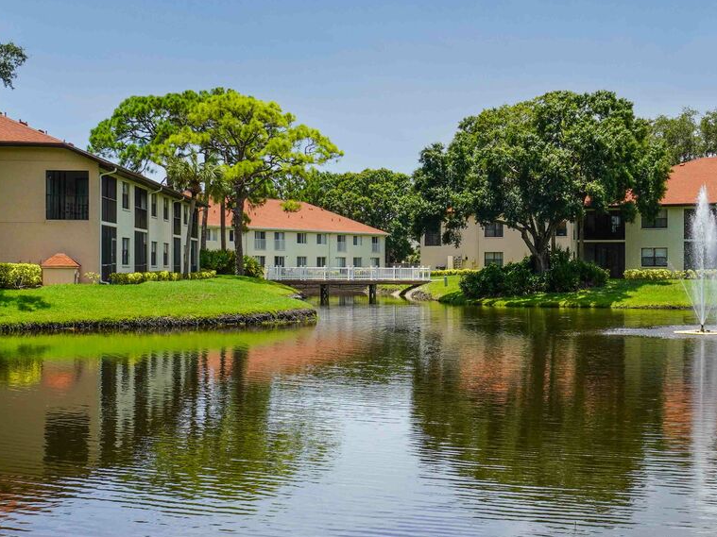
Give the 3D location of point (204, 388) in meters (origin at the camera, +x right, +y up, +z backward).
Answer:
(-3.11, -2.48, -21.06)

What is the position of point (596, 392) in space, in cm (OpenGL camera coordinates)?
(477, -249, -1941)

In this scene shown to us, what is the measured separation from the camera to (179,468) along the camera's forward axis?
1303cm

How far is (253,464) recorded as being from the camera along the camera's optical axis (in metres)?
13.2

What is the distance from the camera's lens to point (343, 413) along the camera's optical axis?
17363 mm

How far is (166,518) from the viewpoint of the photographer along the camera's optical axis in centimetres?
1049

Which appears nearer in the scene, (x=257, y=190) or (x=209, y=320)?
(x=209, y=320)

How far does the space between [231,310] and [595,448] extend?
2991 centimetres

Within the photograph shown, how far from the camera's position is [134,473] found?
12.8m

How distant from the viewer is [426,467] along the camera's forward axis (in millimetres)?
12773

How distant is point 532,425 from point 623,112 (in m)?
48.1

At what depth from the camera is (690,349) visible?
2827 cm

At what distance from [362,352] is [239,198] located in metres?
35.5

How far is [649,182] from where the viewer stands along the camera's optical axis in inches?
2395

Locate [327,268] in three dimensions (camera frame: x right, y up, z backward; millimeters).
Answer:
(-2321, -9, -79832)

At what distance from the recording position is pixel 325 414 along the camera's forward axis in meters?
17.3

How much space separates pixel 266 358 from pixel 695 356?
463 inches

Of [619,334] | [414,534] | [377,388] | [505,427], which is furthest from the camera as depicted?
[619,334]

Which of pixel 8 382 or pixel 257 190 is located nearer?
pixel 8 382

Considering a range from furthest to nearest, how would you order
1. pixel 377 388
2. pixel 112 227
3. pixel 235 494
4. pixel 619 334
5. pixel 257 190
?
pixel 257 190 > pixel 112 227 > pixel 619 334 > pixel 377 388 > pixel 235 494

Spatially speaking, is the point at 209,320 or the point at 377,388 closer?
the point at 377,388

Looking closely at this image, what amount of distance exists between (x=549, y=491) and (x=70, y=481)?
5732 mm

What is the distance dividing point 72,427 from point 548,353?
15201 millimetres
